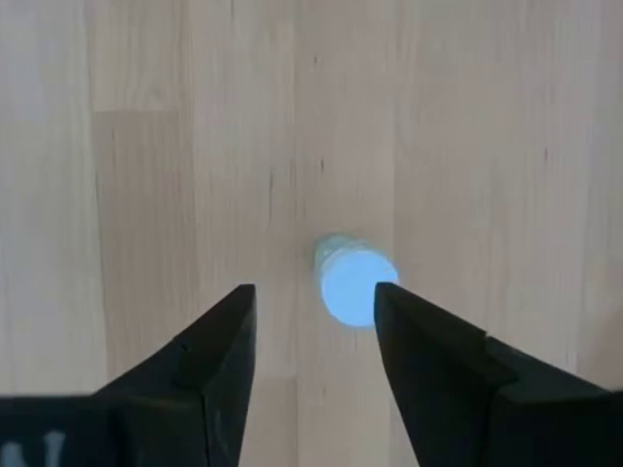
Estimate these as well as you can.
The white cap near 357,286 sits 38 millimetres from the gripper's fingertips.
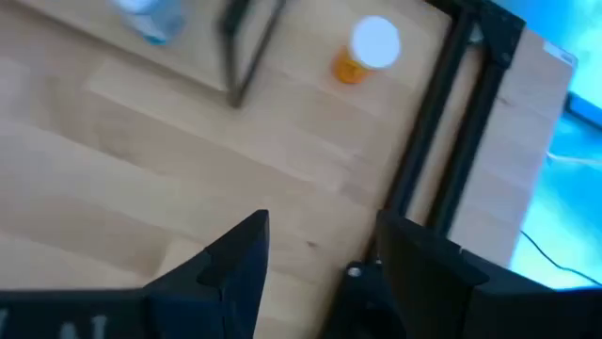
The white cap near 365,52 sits 189 millimetres from the gripper's fingertips.
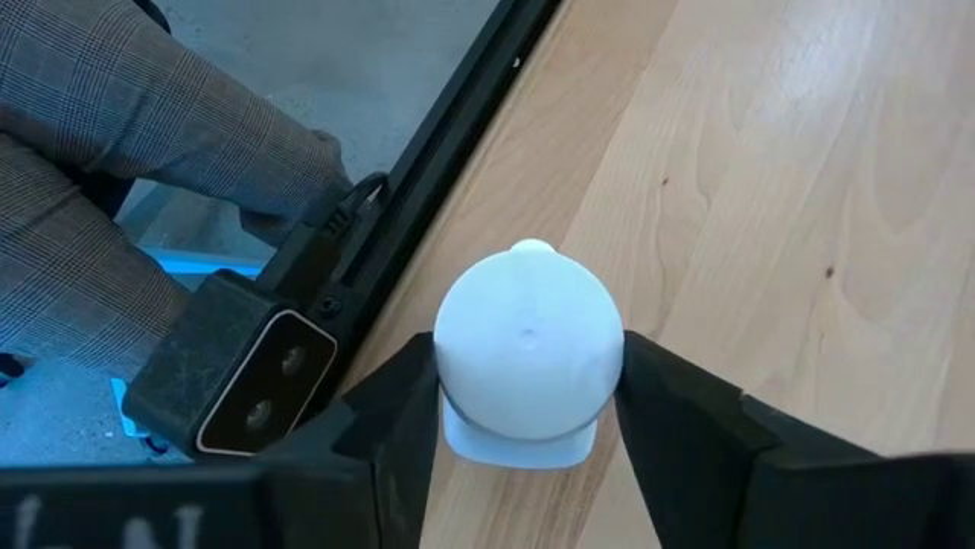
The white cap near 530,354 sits 9 millimetres from the gripper's fingertips.
